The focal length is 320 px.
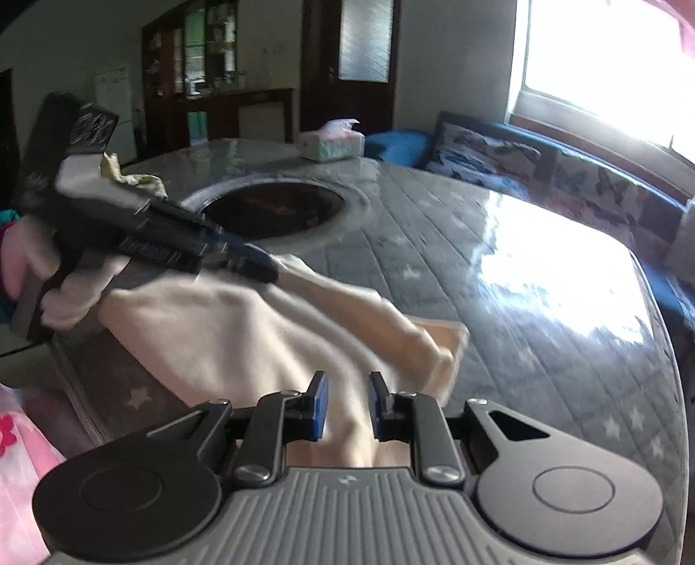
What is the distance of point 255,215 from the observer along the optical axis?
43.9 cm

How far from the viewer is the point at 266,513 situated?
4.5 cm

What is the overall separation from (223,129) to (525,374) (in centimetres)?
341.6

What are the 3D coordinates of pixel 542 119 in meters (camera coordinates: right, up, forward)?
(1.495, 1.380, 1.848)

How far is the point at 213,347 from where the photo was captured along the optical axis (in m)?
0.208

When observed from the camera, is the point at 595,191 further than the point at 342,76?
No

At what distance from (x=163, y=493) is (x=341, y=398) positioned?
0.391 ft

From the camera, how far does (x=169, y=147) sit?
3.419m

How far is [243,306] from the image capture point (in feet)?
0.789

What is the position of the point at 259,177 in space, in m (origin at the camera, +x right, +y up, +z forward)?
(-0.167, 0.231, 0.568)

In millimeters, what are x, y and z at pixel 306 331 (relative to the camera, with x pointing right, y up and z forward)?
(-29, -23, 227)

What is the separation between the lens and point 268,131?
2.643 metres

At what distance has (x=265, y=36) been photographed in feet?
6.951

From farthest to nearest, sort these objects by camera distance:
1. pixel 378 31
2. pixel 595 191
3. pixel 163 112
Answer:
pixel 163 112, pixel 378 31, pixel 595 191

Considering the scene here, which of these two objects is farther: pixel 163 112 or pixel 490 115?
pixel 163 112

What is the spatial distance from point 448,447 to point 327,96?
3012 millimetres

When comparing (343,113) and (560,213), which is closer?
(560,213)

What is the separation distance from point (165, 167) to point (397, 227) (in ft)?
2.111

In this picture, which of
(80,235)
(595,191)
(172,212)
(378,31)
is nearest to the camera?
(80,235)

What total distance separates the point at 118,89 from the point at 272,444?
487.2 cm

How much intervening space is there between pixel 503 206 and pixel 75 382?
2.150 ft

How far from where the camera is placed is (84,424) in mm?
167

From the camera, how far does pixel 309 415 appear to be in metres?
0.090
